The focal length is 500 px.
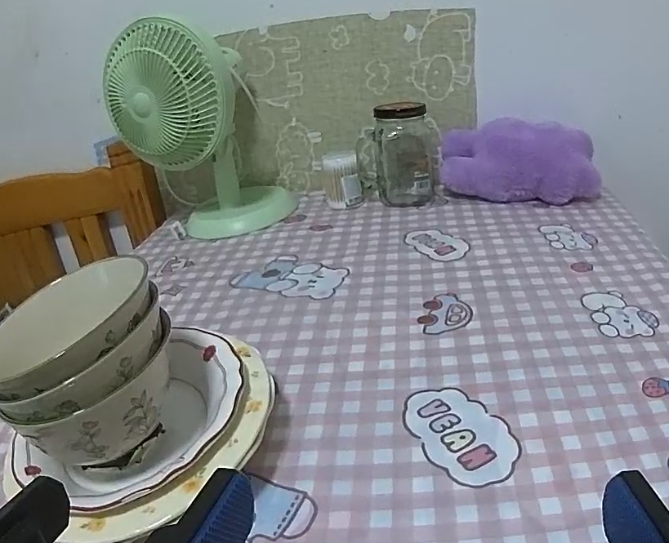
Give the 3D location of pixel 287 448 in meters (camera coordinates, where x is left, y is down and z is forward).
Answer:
(0.034, 0.115, 0.317)

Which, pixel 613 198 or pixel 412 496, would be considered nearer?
pixel 412 496

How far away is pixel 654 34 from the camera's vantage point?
597 mm

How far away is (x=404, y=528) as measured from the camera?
247mm

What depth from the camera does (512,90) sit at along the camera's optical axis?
69.4 centimetres

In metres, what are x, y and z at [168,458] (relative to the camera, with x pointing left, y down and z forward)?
(0.106, 0.110, 0.285)

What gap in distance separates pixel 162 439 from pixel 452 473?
18.7cm

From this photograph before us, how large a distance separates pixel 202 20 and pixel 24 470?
70.8cm

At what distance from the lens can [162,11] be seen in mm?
732

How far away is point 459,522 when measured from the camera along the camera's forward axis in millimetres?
243

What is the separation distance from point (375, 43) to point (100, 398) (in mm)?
647

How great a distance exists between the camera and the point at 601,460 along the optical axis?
0.258 metres

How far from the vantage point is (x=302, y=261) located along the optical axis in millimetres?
580

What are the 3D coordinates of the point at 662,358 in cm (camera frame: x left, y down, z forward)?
(-25.5, 6.3, 33.0)

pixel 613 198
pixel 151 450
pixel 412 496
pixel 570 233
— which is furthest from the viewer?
pixel 613 198

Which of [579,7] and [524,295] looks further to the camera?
[579,7]

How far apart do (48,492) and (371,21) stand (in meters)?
0.730

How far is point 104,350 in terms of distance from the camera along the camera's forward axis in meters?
0.232

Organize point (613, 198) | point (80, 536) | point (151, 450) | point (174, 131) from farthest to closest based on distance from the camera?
1. point (613, 198)
2. point (174, 131)
3. point (151, 450)
4. point (80, 536)

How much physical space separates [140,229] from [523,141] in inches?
26.15

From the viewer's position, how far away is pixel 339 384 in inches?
14.54

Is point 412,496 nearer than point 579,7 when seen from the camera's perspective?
Yes

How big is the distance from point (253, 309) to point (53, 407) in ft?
0.927
